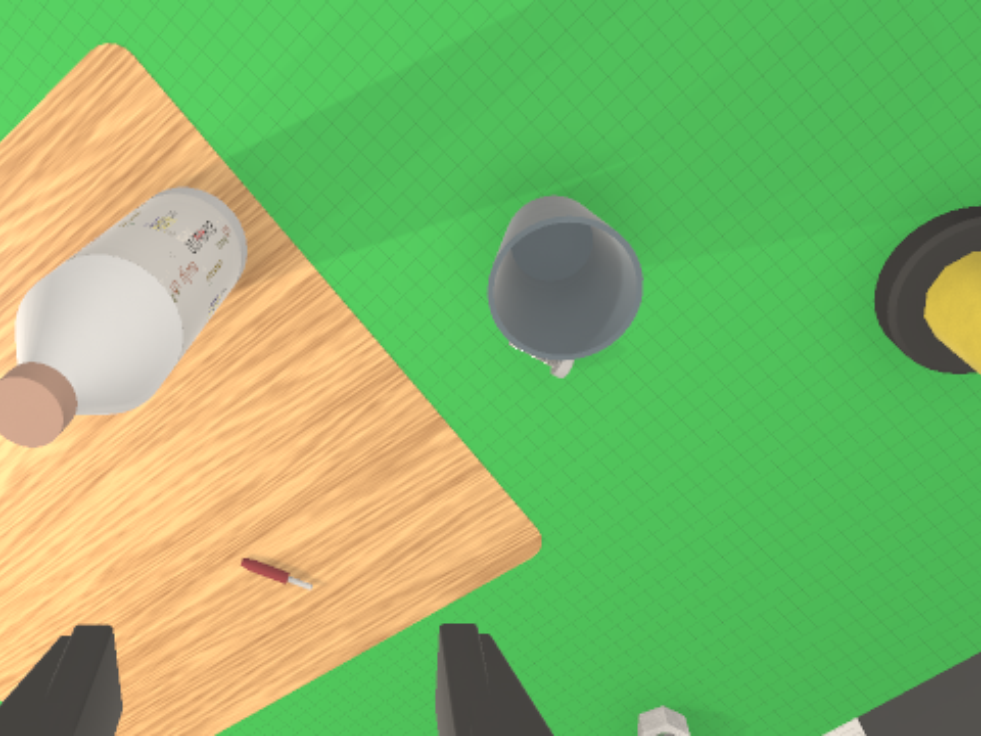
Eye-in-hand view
The forward distance from the fingertips along the tool axis to the bottle at (117,315) is twenty-four centimetres.
The forward distance from the fingertips along the tool axis to the cup at (563,281) is thirty-seven centimetres.
The forward distance from the fingertips along the tool axis to the surface at (62,168) is forty-one centimetres.
The forward distance from the fingertips along the tool axis to the surface at (364,377) is thirty-nine centimetres.
The forward distance from the fingertips along the tool axis to the surface at (35,444) is twenty centimetres.
